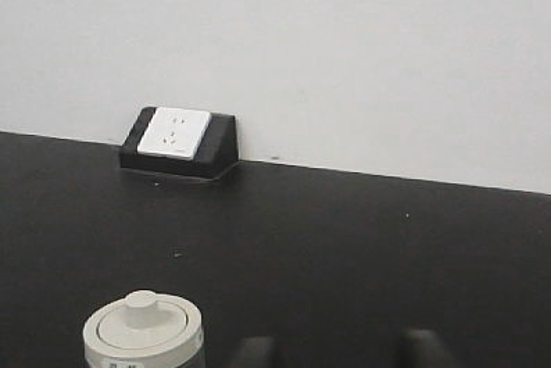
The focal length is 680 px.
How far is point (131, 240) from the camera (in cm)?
77.5
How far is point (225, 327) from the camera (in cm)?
62.4
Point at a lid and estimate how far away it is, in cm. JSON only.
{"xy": [146, 332], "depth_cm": 47.0}
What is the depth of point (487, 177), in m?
0.933
